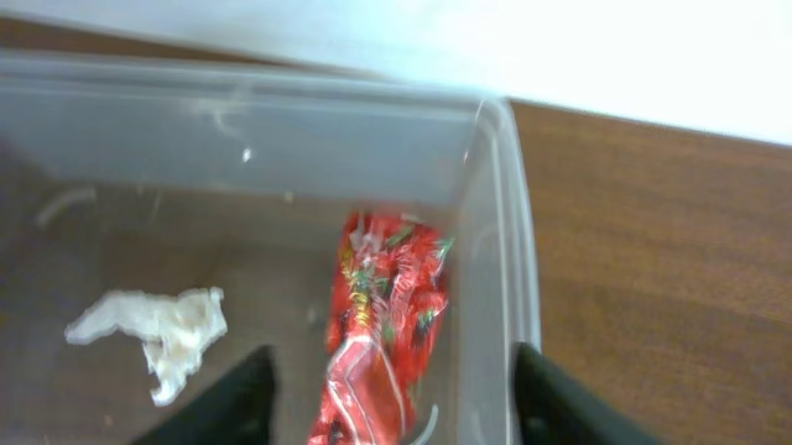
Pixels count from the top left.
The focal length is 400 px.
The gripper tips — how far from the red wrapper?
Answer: approximately 119 millimetres
